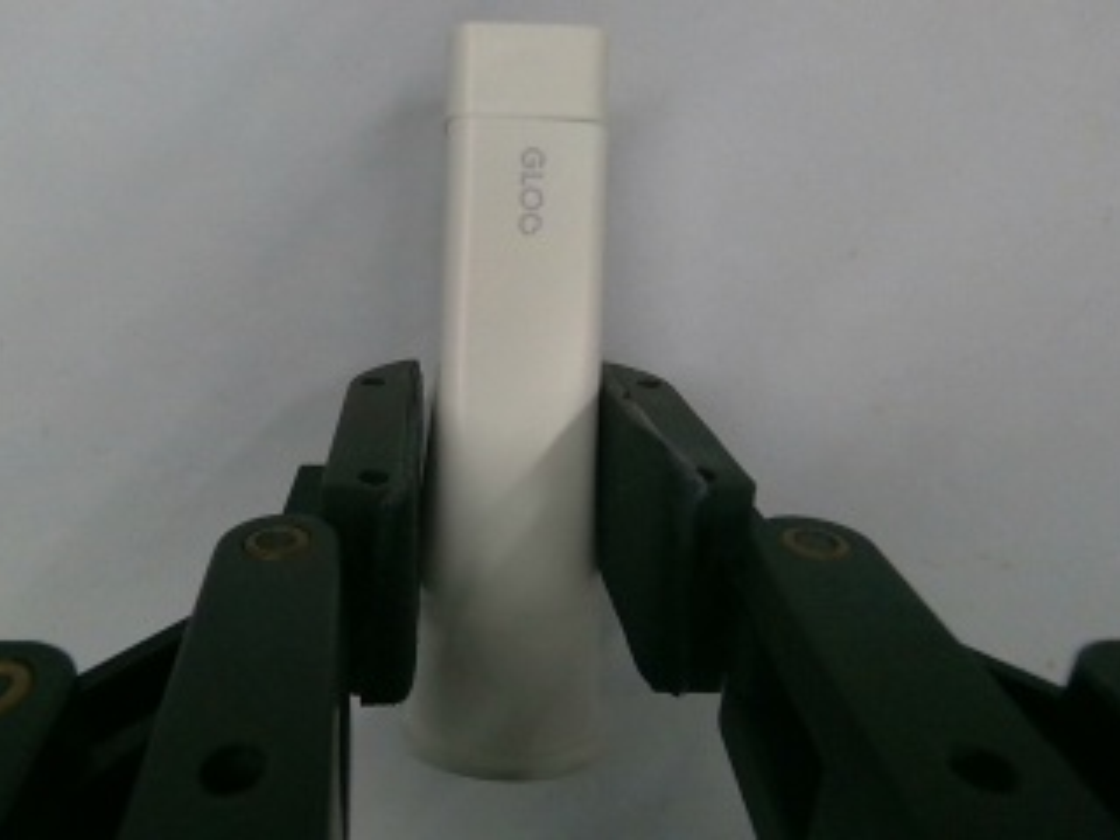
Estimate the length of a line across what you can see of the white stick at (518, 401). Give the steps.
Real size ≈ 1.8 cm
Endpoints: (437, 397), (598, 405)
Size in pixels = √((598 - 437)² + (405 - 397)²) = 161 px
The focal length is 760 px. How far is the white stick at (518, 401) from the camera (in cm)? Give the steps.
Depth = focal length × real size / size in pixels = 760 × 1.8 / 161 = 8.5 cm
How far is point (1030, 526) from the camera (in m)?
0.105
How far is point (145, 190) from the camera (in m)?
0.113
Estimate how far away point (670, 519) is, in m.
0.071
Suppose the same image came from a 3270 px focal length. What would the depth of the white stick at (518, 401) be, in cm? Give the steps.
Depth = focal length × real size / size in pixels = 3270 × 1.8 / 161 = 36.6 cm
